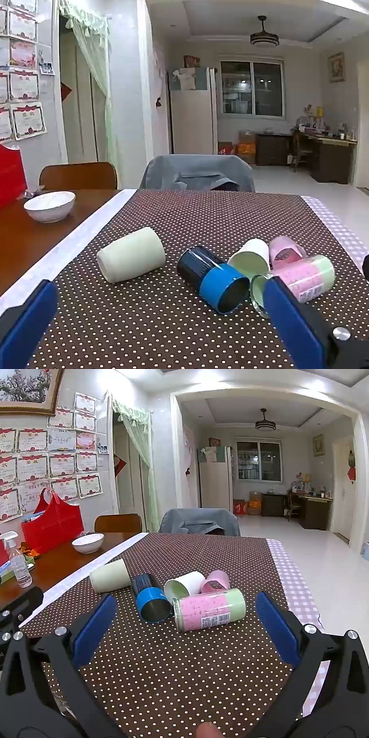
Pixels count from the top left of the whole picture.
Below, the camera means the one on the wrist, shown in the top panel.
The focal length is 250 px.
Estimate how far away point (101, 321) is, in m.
0.336
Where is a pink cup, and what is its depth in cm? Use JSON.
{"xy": [286, 249], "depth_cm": 38.3}
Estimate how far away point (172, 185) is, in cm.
109.0
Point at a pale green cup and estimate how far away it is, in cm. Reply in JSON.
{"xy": [131, 259], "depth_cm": 40.5}
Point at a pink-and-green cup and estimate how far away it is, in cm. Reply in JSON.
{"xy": [305, 277], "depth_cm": 30.3}
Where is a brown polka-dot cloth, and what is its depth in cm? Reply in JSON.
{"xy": [157, 344], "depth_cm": 29.2}
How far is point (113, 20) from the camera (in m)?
2.012
